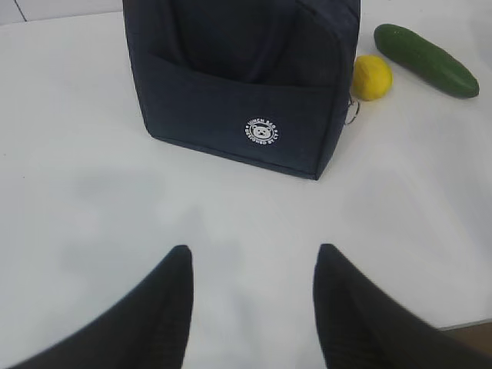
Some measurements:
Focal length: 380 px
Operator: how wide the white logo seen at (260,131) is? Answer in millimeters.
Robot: 35mm
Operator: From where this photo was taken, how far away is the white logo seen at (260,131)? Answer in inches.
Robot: 15.3in
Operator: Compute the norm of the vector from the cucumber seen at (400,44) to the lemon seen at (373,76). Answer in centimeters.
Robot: 8.5cm
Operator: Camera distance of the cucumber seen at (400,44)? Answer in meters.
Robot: 0.524m
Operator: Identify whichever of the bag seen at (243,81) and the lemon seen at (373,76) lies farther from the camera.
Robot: The lemon
